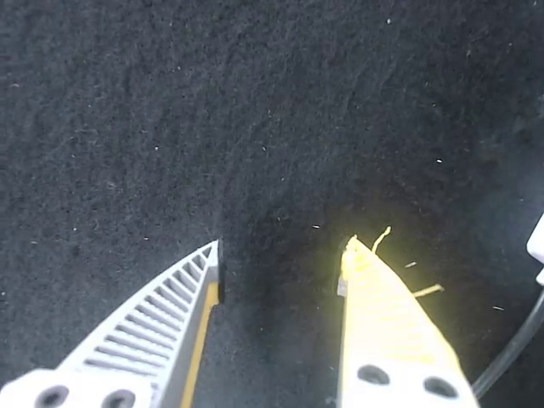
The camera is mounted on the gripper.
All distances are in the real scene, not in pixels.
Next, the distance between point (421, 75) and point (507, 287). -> 8.5 cm
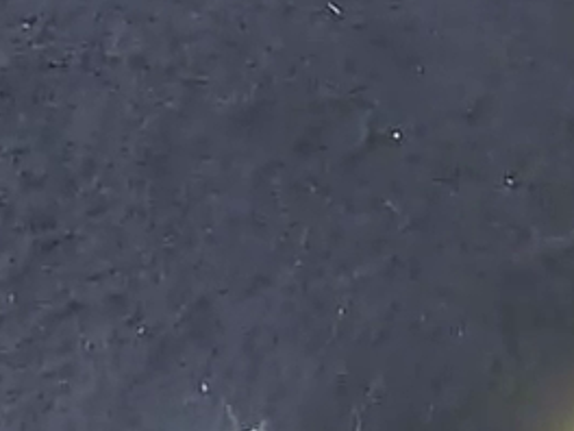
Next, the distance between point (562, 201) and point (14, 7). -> 13.6 cm
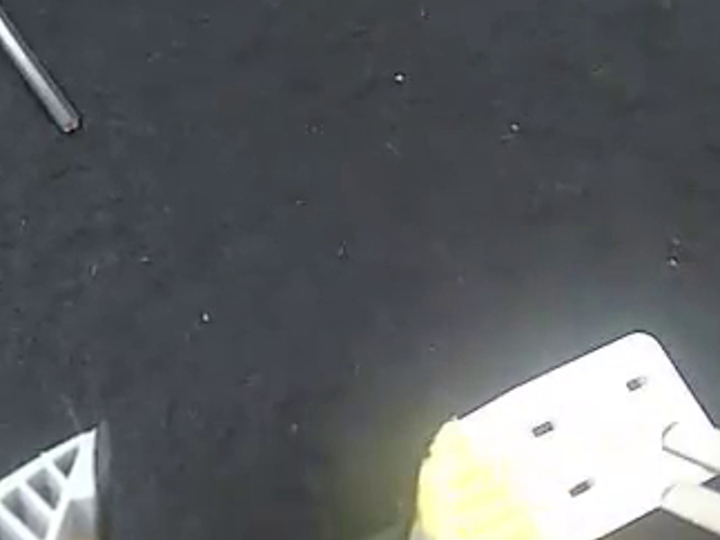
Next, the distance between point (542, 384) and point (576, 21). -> 11.7 cm
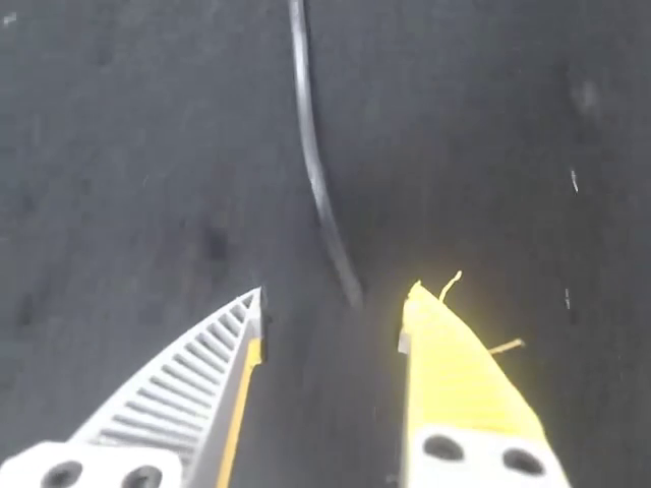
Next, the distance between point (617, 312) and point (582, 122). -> 6.8 cm
